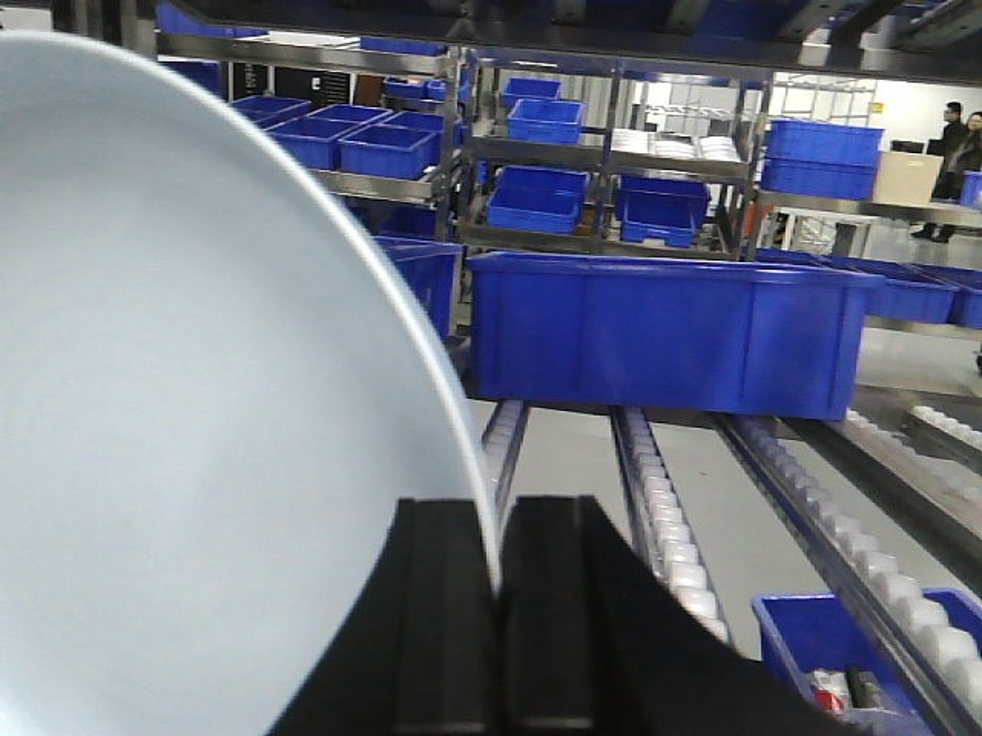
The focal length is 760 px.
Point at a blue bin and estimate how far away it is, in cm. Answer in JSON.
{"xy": [744, 338], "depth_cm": 88.4}
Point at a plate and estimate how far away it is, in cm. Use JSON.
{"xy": [230, 387], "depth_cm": 15.4}
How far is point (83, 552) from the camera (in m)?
0.165
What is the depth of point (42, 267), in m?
0.156
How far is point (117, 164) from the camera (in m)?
0.148
